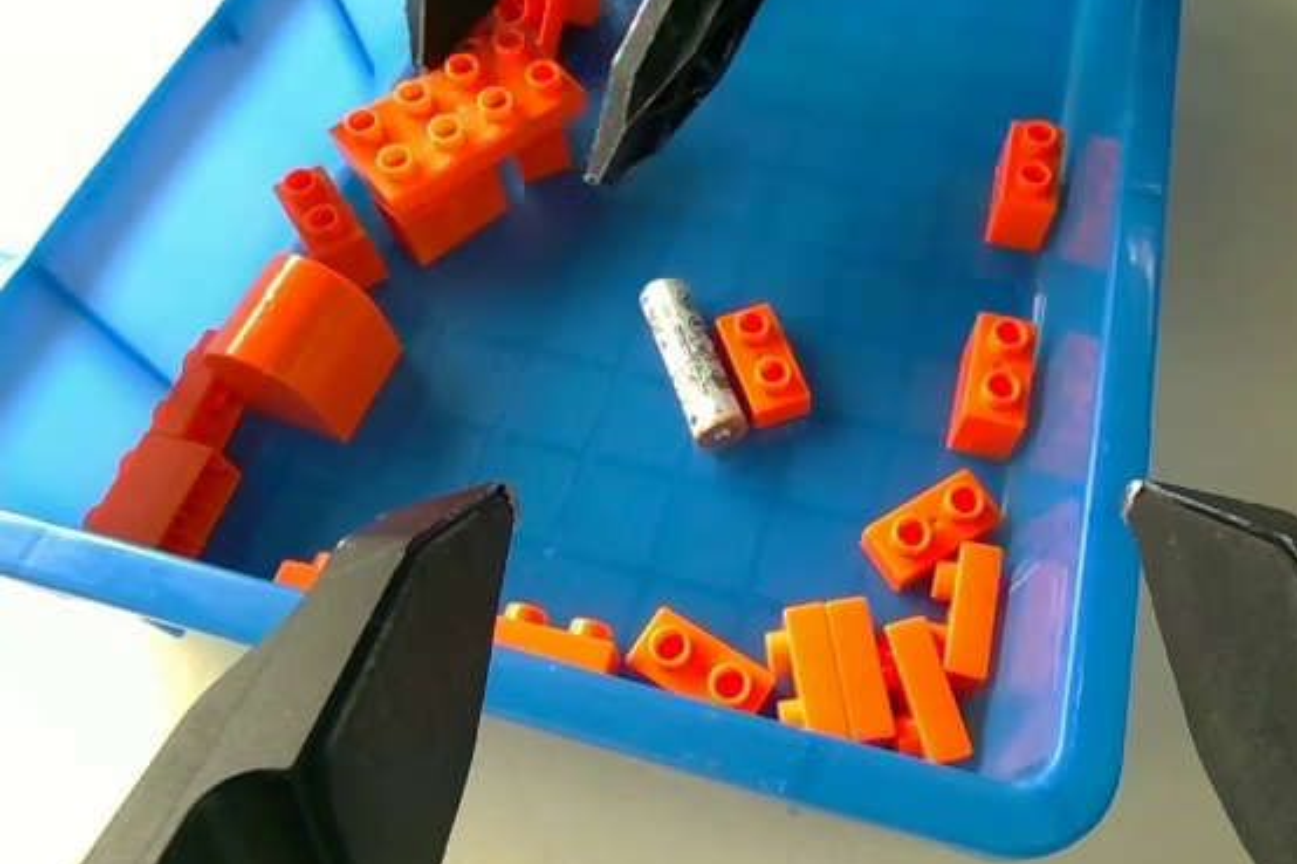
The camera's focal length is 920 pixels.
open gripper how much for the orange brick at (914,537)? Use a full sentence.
The real width of the orange brick at (914,537) is roughly 15 millimetres.
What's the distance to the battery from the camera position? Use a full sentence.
The battery is at a depth of 218 millimetres.
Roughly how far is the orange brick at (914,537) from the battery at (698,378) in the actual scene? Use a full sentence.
A string stretched from the orange brick at (914,537) to the battery at (698,378) would measure 63 millimetres.
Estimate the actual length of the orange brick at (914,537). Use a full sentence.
The object referred to as the orange brick at (914,537) is roughly 30 millimetres long.
